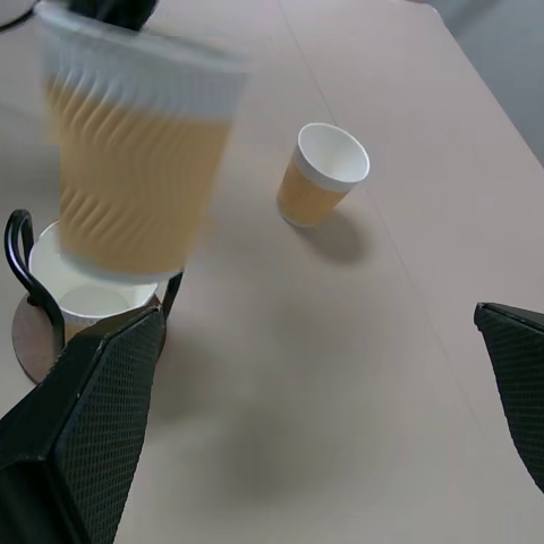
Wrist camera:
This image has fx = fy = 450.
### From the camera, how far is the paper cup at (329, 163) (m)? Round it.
Approx. 0.44 meters.

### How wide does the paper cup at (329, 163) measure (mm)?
Approx. 62 millimeters.

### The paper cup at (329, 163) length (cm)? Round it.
Approx. 10 centimeters.

